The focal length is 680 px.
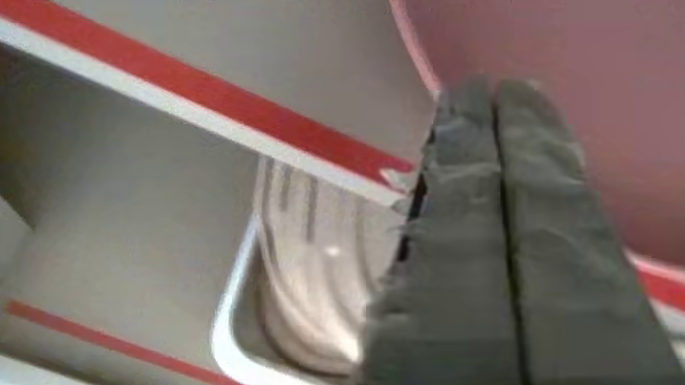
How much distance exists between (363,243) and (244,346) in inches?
5.11

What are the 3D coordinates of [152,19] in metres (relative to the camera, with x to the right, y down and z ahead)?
(-0.046, -0.043, 0.172)

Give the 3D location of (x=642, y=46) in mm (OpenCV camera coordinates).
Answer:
(99, -48, 211)

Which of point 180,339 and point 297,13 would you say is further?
point 180,339

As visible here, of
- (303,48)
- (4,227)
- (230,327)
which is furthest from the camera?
(4,227)

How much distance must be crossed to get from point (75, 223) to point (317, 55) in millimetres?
417

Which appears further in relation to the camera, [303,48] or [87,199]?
[87,199]

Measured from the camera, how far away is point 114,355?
536mm

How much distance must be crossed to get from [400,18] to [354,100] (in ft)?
0.092

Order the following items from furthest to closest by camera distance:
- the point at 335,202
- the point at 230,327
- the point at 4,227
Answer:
the point at 4,227 → the point at 230,327 → the point at 335,202

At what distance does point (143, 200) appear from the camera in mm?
558

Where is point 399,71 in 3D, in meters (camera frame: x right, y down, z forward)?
(0.016, -0.033, 0.185)

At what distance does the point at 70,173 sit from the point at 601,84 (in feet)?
1.479

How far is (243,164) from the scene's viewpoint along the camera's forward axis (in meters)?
0.587

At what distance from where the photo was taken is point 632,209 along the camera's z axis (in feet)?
0.624

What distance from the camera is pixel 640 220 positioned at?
0.188 m

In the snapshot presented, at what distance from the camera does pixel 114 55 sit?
0.554ft

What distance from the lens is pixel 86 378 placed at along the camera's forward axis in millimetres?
528

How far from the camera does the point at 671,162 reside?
0.665ft

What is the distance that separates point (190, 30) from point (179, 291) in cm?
40.5

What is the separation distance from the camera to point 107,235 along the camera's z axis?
54.8 centimetres

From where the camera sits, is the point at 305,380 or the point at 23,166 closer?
the point at 305,380
